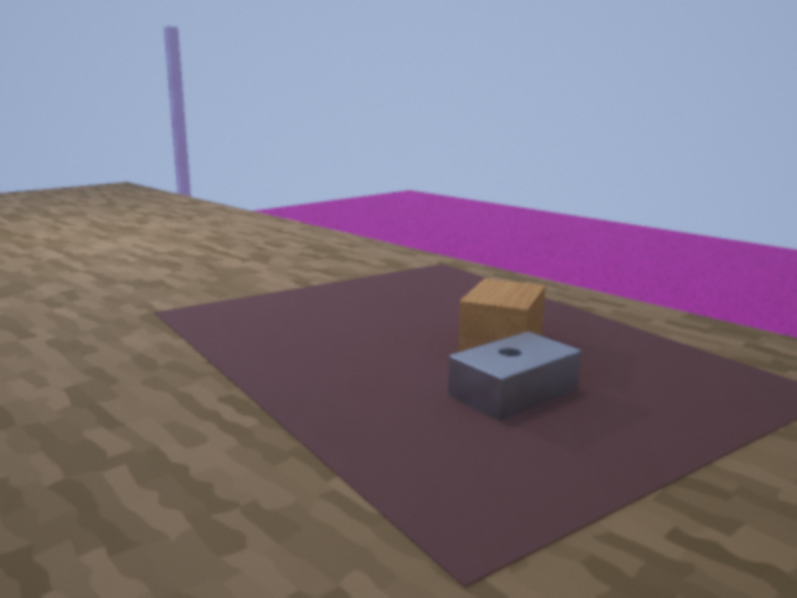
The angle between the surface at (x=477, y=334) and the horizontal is 90 deg.
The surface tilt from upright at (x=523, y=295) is 90 deg.
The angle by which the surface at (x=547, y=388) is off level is 90 deg.
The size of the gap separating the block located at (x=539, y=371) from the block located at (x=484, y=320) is 0.006 meters.
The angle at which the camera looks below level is 17 deg.
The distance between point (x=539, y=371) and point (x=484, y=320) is 0.075 meters.
